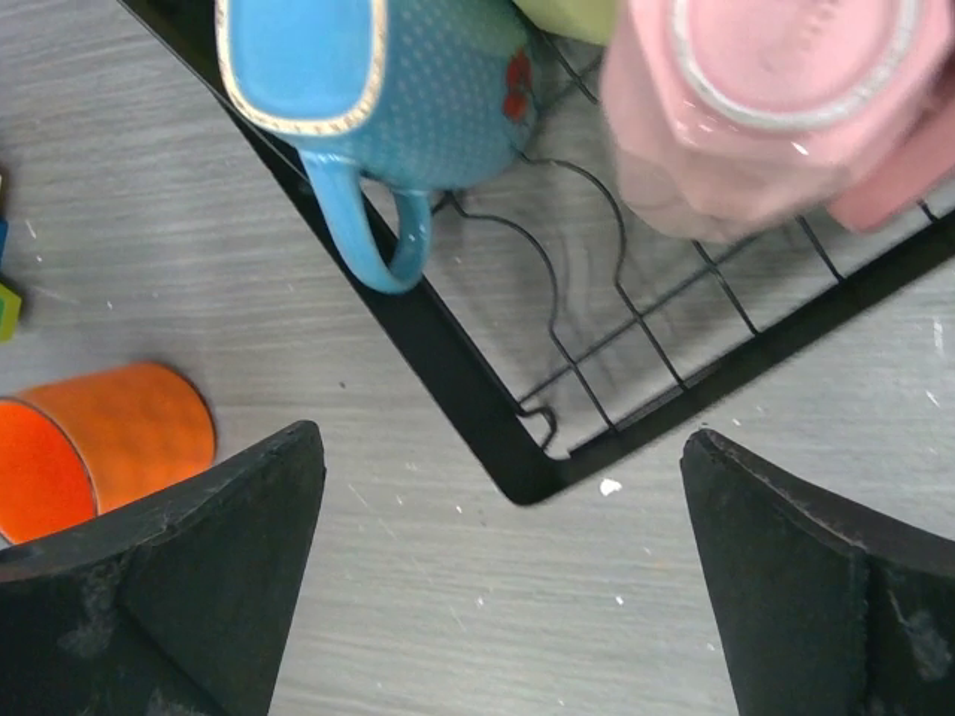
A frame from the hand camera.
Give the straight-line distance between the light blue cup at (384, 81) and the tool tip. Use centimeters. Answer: Around 9.7 centimeters.
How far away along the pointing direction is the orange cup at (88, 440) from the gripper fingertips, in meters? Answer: Around 0.087 meters.
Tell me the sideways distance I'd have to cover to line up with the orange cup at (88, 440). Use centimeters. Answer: 19.9 centimeters left.
